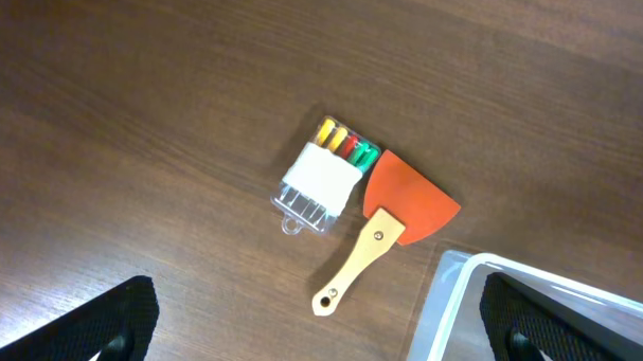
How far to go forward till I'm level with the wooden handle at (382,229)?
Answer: 8.9 in
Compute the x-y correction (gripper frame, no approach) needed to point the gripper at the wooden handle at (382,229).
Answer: 2.5 in right; 5.5 in down
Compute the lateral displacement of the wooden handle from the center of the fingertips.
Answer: 2.5 in right
